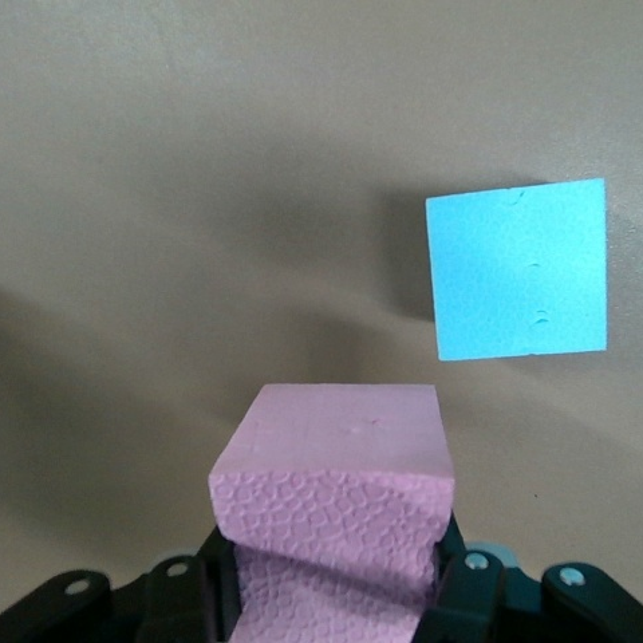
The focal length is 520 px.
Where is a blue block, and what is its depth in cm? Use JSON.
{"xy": [520, 253], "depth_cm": 17.4}
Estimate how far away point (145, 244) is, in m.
0.264
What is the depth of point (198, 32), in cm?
23.7
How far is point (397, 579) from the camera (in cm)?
12.2
